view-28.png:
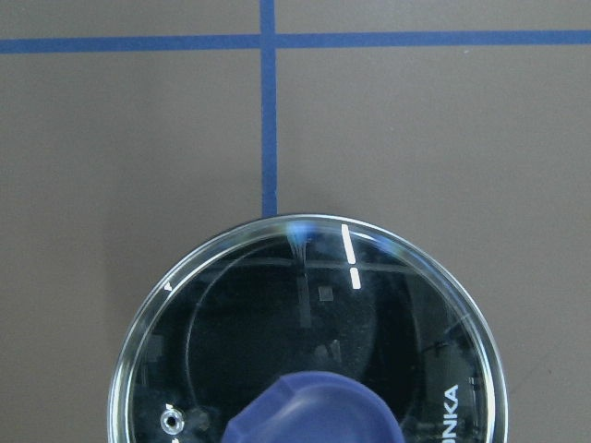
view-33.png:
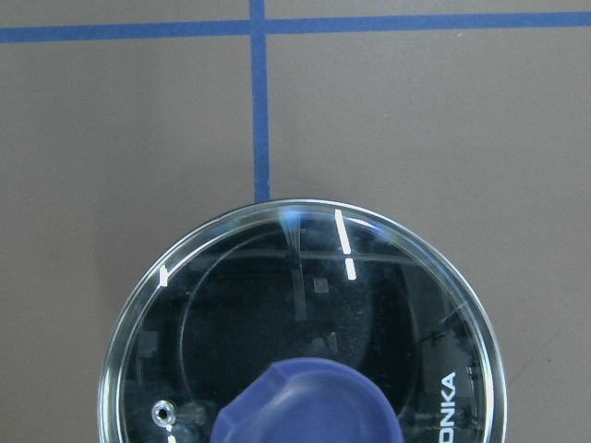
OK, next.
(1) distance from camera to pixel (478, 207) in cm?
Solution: About 28.1 cm.
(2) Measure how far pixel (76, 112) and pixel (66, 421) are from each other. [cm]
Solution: About 20.0 cm.
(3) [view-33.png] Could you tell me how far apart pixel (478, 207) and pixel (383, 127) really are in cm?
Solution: About 8.2 cm.
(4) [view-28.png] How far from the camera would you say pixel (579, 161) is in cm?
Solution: About 28.6 cm.
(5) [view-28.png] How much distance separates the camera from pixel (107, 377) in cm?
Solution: About 27.8 cm.
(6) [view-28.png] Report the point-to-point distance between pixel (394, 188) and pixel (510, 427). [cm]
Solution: About 17.4 cm.
